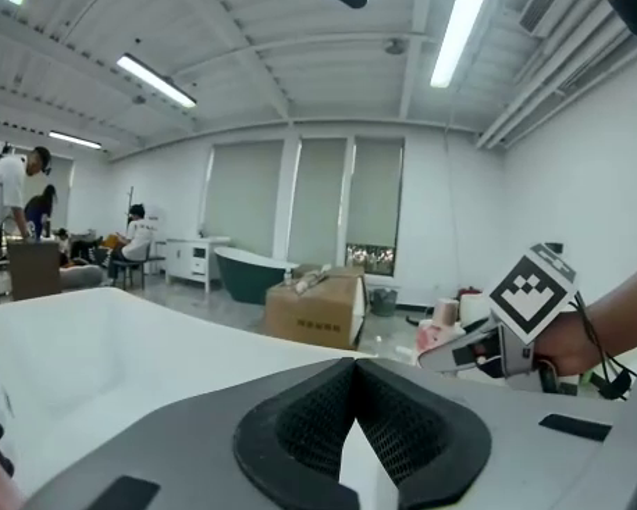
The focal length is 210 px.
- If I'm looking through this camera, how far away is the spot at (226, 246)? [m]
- ~3.509 m
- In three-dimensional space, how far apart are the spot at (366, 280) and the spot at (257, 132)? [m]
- ~3.136 m
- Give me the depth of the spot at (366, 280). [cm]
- ~301.7 cm
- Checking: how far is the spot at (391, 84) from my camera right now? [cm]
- ~217.0 cm
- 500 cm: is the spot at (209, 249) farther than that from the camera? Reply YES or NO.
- NO
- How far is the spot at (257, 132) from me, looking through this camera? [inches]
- ~134.8 in
